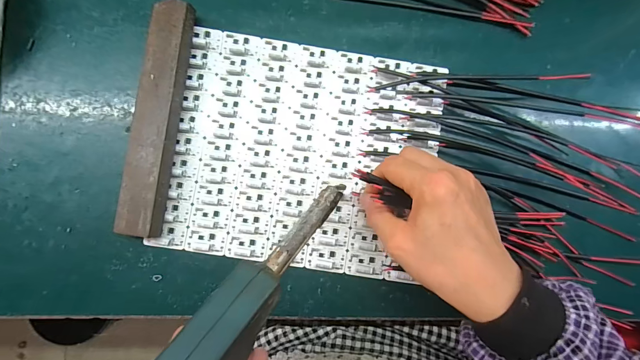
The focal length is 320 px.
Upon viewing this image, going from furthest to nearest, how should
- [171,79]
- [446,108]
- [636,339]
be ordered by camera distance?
[636,339], [446,108], [171,79]

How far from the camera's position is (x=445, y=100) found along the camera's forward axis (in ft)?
0.984

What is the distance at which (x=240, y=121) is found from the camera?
0.951 feet

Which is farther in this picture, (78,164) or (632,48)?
(632,48)

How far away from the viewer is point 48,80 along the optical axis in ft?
0.938

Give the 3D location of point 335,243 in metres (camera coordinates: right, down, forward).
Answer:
(0.014, 0.056, 0.284)

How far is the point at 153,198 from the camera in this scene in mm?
261

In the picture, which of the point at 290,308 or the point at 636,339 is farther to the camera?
the point at 636,339

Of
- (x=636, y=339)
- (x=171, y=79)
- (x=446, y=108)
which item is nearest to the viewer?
(x=171, y=79)

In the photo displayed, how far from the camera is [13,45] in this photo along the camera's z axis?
0.286m

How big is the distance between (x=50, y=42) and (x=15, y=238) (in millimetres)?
174

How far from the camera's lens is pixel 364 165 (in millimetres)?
291

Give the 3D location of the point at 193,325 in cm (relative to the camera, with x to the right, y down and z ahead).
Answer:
(-6.3, 7.2, 16.1)

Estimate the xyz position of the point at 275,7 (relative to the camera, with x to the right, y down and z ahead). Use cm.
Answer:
(-4.1, -16.1, 30.1)

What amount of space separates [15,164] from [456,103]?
15.48 inches

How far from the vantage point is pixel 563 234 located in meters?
0.294

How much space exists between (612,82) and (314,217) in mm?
320

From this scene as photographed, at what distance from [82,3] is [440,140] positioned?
13.80 inches

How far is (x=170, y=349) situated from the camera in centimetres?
15.3

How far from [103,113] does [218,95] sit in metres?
0.101

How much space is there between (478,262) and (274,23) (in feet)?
0.858

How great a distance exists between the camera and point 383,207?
0.248 m

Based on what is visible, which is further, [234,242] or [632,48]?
[632,48]
